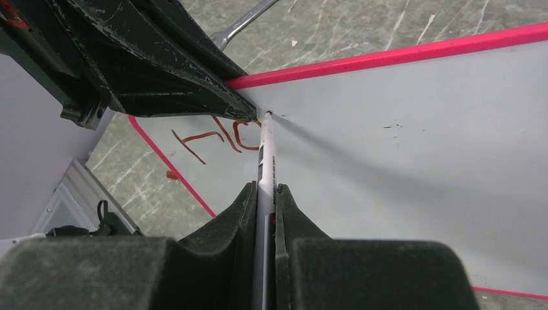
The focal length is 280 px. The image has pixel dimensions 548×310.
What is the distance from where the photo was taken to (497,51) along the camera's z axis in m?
0.126

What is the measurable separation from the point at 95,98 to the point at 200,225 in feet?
1.141

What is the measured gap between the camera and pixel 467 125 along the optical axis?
0.520 feet

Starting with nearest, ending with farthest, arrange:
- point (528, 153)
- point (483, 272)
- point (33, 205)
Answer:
point (528, 153)
point (483, 272)
point (33, 205)

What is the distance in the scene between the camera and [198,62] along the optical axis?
0.155m

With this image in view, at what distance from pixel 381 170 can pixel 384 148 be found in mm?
21

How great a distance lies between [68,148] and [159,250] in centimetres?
76.2

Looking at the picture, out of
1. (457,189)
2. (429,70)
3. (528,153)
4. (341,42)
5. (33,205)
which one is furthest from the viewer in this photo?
(33,205)

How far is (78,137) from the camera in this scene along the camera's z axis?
2.099ft

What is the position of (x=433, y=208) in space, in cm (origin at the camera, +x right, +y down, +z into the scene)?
(12.1, 4.3, 21.9)

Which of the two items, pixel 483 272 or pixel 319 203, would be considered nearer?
pixel 319 203

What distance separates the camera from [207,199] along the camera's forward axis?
28.5cm

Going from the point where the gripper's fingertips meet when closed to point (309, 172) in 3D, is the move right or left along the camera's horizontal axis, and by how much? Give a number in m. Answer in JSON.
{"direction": "right", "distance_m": 0.029}

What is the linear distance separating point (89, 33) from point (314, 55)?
1.236 feet

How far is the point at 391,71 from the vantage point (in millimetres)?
145

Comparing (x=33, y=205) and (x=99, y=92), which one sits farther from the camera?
(x=33, y=205)

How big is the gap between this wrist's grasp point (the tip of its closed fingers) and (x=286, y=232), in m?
0.067

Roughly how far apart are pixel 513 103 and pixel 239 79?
149 mm

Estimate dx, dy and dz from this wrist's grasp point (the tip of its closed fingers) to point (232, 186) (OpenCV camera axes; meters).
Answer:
(-0.036, 0.012, 0.106)

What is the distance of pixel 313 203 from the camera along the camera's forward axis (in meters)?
0.248

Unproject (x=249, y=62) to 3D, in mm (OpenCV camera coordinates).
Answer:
(-54, -163, 504)

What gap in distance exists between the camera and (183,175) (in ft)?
0.878

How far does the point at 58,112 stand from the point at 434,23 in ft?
2.340

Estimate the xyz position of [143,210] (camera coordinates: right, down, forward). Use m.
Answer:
(-0.260, 0.108, 0.533)

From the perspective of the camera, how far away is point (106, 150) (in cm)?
61.7

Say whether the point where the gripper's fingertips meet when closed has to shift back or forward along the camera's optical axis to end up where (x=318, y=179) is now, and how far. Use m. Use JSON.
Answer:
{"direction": "forward", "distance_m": 0.073}
